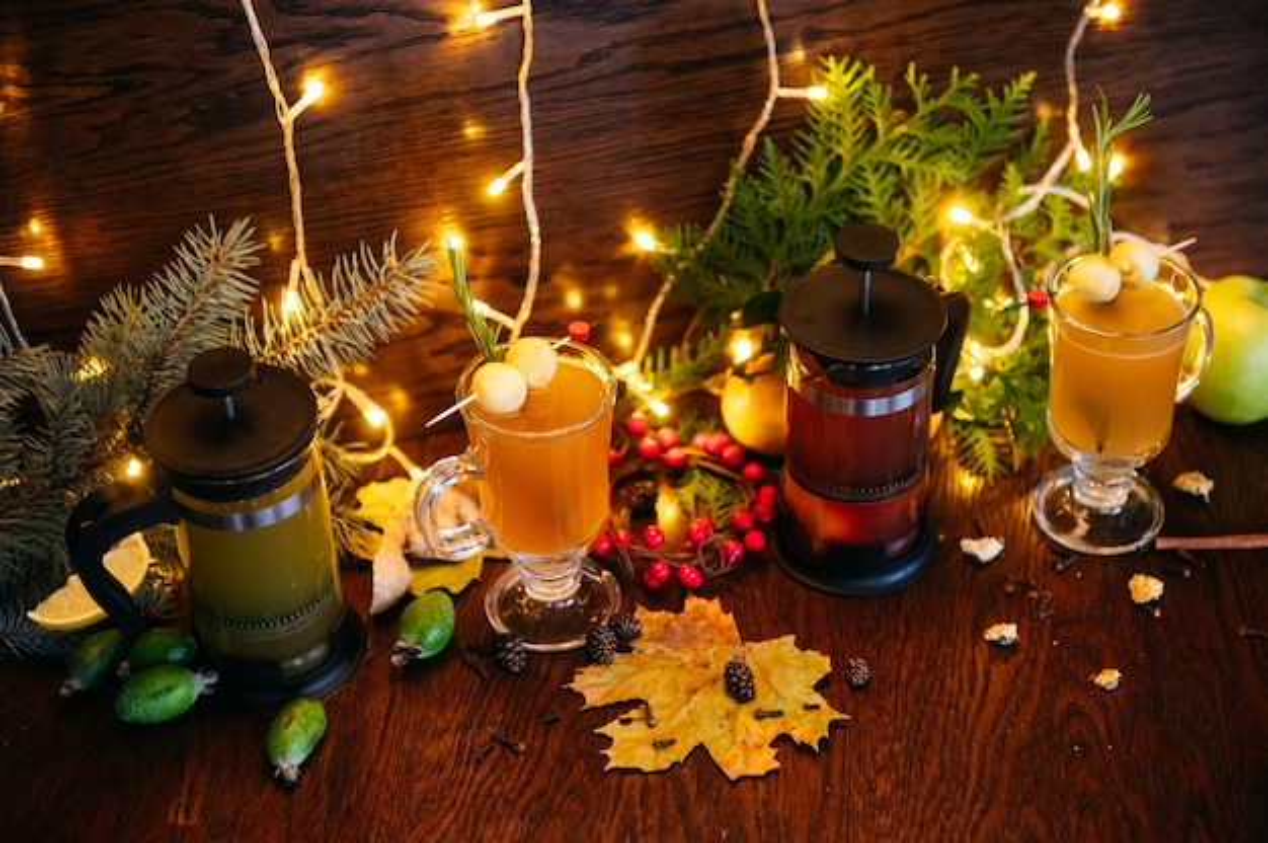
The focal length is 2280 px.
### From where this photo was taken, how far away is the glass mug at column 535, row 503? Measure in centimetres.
107.7 centimetres

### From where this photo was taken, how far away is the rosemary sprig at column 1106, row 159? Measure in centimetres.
111.4 centimetres

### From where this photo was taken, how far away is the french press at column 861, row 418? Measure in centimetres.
109.0 centimetres

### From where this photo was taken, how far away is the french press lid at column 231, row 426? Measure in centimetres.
102.1 centimetres

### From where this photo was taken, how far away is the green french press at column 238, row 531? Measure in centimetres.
103.5 centimetres

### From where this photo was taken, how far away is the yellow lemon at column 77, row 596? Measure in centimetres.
110.4 centimetres

